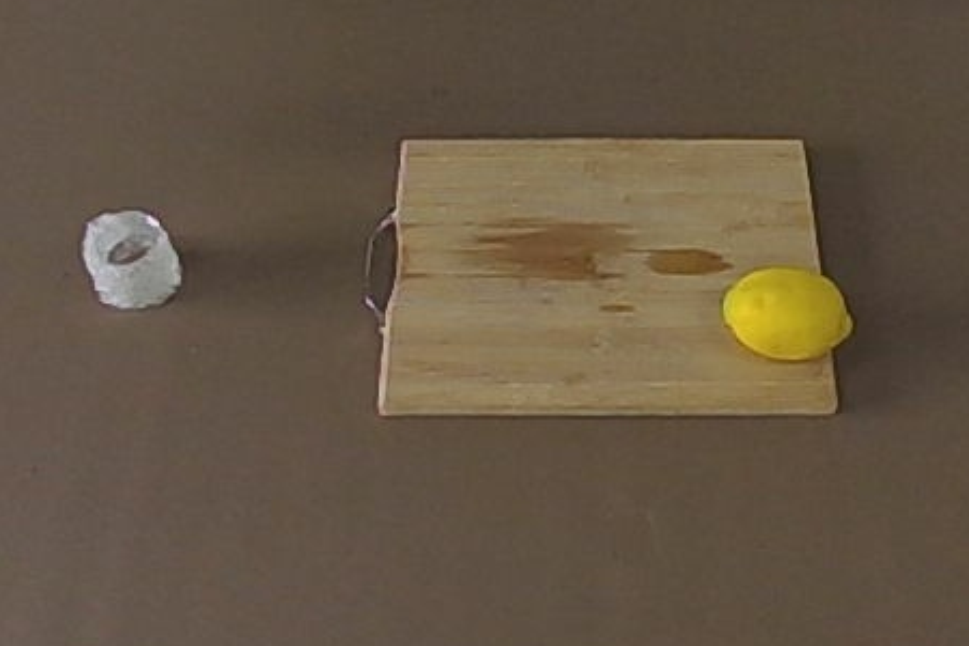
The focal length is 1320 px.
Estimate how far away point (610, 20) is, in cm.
118.5
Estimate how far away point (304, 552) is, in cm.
89.6
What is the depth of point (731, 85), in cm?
114.1
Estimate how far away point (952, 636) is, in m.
0.865
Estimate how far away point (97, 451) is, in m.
0.935
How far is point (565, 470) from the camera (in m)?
0.929
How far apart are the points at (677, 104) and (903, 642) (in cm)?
47.2
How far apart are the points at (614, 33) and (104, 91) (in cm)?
44.3
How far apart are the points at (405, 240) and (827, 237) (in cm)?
33.1
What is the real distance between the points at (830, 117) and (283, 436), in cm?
51.6
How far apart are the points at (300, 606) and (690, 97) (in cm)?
51.9
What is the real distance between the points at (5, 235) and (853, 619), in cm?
70.0
